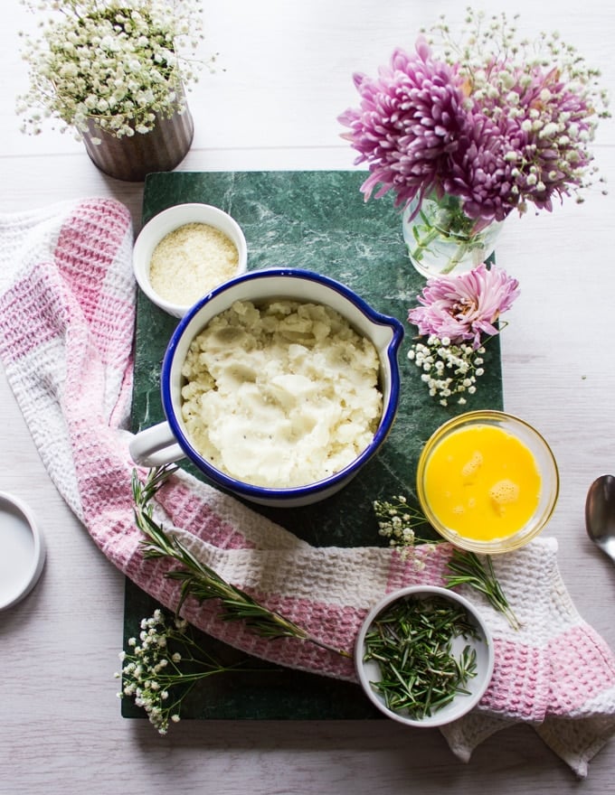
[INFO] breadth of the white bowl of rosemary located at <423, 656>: 9.0 centimetres
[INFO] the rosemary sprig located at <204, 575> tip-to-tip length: 17.6 centimetres
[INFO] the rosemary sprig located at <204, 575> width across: 3.6 centimetres
